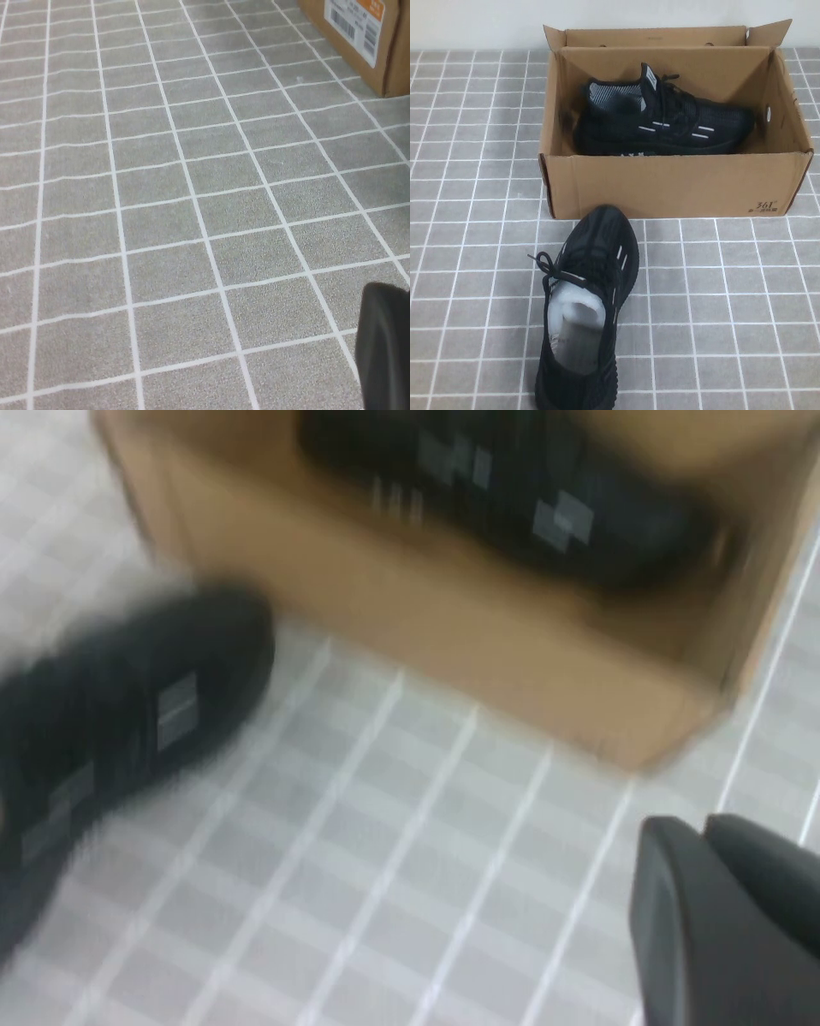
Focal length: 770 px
Check whether the surface at [681, 712] lies at a greater depth than the surface at [560, 618]. Write 1 for yes and 0 for no. Answer: 0
What's the depth to the surface at [23, 873]? Roughly is fine. Answer: The camera is 34 cm from the surface at [23, 873].
Let me know the depth of the box at [423, 603]. Roughly is fine. Answer: That's 36 cm.
Depth to the surface at [517, 653], please. Roughly is fine. Answer: 36 cm.
How far from the camera would you say the surface at [528, 630] is? Roughly is fine. Answer: I'd say 34 cm.
How far do you reckon the surface at [41, 674] is from the box at [423, 603]? Roughly is fine. Answer: About 18 cm, straight-line.
Say the depth of the surface at [49, 776]. Roughly is fine. Answer: 35 cm, roughly.
I'd like the distance from the camera to the surface at [41, 674]. Roughly is fine. Answer: Depth: 36 cm.
